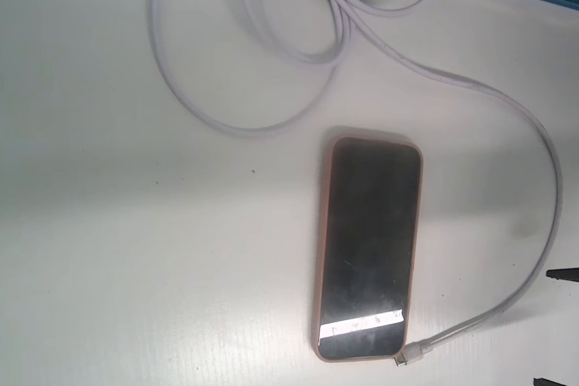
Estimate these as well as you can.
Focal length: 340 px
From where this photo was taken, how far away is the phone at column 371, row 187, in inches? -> 9 inches
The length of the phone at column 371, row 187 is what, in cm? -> 15 centimetres
